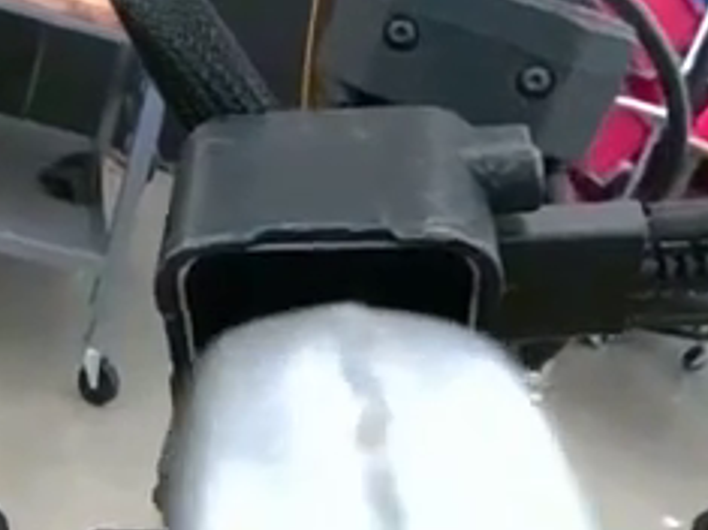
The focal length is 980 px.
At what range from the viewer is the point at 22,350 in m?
2.567

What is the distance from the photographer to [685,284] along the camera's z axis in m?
0.171

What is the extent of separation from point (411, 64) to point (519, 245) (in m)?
0.061

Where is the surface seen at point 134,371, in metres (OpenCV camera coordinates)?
(-0.622, 0.301, 2.682)

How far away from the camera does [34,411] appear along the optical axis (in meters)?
2.321

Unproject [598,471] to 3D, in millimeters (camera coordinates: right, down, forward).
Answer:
(776, 674, 3224)

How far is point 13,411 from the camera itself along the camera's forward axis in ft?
7.505

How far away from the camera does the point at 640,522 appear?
2.976 m

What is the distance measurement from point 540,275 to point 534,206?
1.3 cm

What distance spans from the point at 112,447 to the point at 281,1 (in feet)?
9.225

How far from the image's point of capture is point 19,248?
7.684 feet

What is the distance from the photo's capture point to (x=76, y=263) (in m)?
2.386

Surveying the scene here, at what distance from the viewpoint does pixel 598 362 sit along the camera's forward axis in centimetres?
420.8

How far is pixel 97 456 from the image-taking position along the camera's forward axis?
2237mm

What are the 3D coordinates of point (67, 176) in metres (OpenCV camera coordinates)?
(-0.841, -0.259, 2.816)
